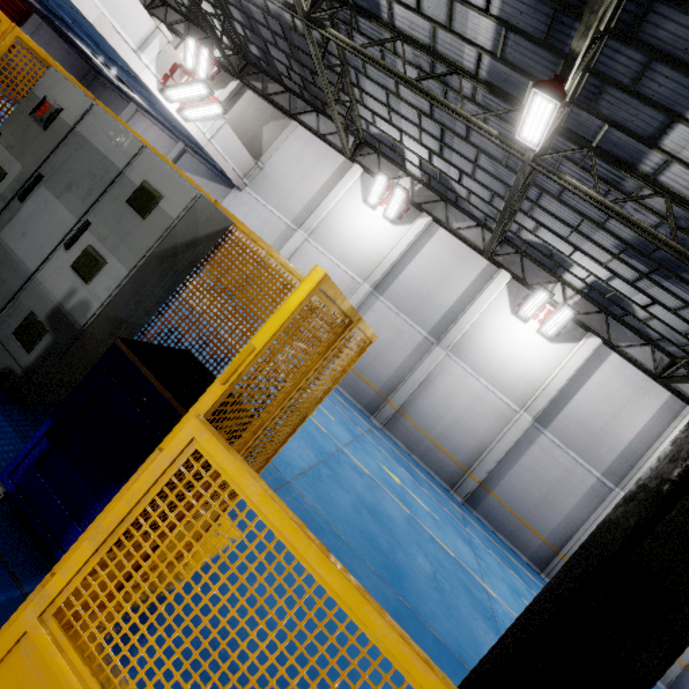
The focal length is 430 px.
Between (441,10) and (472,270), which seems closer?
(441,10)

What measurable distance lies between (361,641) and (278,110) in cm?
2161

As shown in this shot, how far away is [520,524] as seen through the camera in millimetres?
16385

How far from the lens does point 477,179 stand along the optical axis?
15130 millimetres

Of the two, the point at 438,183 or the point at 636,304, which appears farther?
the point at 438,183

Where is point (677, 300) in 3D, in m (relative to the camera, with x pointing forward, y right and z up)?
(13.05, 9.87, 1.33)

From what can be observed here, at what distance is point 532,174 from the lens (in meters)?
12.4

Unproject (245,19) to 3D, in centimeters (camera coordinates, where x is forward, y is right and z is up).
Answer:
(1727, -417, 1367)

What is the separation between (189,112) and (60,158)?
1297cm

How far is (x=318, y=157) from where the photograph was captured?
1949cm

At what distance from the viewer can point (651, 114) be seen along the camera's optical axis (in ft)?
27.3

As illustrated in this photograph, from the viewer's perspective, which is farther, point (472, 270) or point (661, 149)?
point (472, 270)

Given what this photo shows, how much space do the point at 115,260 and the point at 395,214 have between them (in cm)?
1614

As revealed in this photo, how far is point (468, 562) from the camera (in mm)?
9866

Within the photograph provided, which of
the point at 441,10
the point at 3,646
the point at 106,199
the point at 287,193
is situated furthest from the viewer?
the point at 287,193

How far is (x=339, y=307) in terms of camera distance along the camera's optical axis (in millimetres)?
2149

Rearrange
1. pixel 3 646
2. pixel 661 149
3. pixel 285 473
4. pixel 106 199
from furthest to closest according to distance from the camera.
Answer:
pixel 661 149 → pixel 285 473 → pixel 106 199 → pixel 3 646

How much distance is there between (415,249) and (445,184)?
2.83m

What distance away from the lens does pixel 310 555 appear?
1531mm

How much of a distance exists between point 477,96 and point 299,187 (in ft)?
32.5

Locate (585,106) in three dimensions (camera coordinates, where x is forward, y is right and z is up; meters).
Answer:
(9.20, 5.21, 5.17)

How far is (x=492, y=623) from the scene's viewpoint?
761 cm

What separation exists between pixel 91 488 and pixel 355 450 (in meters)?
8.86
